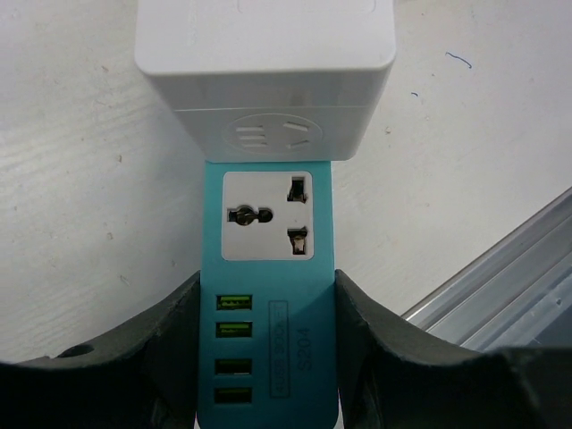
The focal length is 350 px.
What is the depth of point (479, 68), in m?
0.238
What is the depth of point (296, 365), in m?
0.121
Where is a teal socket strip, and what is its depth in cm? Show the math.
Position in the image: (266, 359)
Opposite edges: (201, 295), (333, 295)
Apparent size = 333 - 201 = 132 px
Real size: about 4.7 cm
Depth = focal length * real size / apparent size = 350 * 4.7 / 132 = 12.5 cm
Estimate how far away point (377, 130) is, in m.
0.212
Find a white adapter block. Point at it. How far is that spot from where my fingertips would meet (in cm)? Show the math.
Where the fingertips would meet: pixel (272, 275), depth: about 14.8 cm
White adapter block: pixel (255, 66), depth: about 7.2 cm
Ahead = object depth - fingertip depth = 7.2 - 14.8 = -7.6 cm
Right of the fingertips: about 0.1 cm
Down from the fingertips: about -5.6 cm
Distance = sqrt(ahead^2 + right^2 + down^2) = sqrt((-7.6)^2 + 0.1^2 + (-5.6)^2) = 9.4 cm
